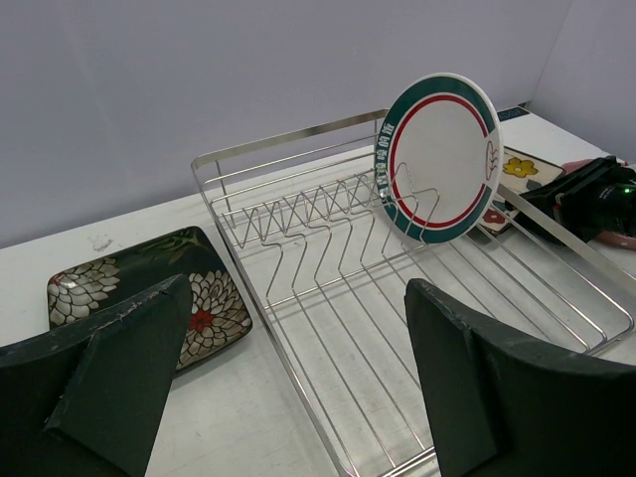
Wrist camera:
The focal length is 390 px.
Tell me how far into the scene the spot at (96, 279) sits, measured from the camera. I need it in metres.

approx. 0.469 m

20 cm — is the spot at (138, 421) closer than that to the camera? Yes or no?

yes

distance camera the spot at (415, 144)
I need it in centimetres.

approx. 50.3 cm

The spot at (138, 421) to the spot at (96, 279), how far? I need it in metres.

approx. 0.420 m

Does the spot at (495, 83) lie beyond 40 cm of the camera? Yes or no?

yes

